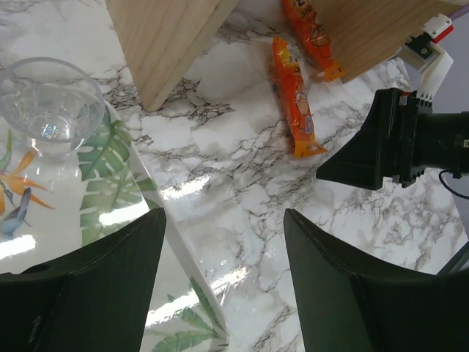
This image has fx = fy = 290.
- Turning the camera which way, right or left, would fail to move the cup toward the centre of the frame?
A: right
B: left
- A
- Moving the cup which way, left or right, would make it more off-centre in the picture?
A: right
B: left
- B
